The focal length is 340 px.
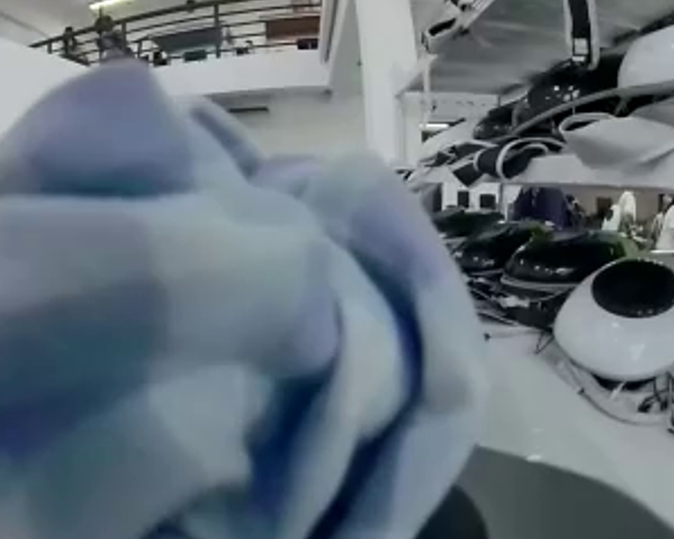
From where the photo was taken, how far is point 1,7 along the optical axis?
8.753 ft

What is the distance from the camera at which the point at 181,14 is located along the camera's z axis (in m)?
3.514

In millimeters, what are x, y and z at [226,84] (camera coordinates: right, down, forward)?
(-1170, -2213, 3576)

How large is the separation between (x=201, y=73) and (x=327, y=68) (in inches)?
59.46

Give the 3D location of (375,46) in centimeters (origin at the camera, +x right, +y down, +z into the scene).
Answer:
(26.6, -110.0, 160.8)

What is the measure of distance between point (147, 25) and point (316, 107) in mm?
2644

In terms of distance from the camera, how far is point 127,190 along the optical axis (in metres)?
0.050

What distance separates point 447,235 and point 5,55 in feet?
12.999

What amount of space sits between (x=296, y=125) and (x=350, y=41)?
6.797 ft

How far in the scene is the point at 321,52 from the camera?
3.482 meters

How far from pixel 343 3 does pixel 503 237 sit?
6.491ft

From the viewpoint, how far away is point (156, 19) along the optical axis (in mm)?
3459

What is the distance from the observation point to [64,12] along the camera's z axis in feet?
12.391

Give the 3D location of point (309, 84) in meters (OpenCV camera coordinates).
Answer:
(-0.194, -2.136, 3.740)

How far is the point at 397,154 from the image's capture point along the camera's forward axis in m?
1.696

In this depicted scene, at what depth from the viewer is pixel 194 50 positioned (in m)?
3.631

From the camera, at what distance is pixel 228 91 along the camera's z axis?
360.7cm

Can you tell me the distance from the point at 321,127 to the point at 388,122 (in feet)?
10.795
